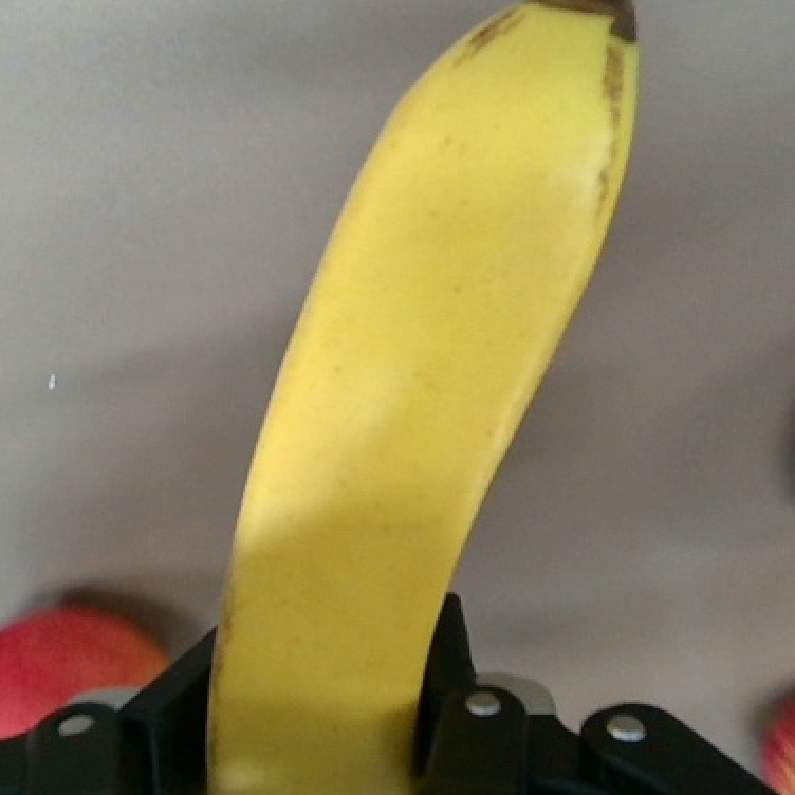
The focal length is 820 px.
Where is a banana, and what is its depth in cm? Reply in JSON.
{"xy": [466, 237], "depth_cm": 10.4}
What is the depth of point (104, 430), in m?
0.256
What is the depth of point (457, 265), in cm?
10.5
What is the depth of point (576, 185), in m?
0.103
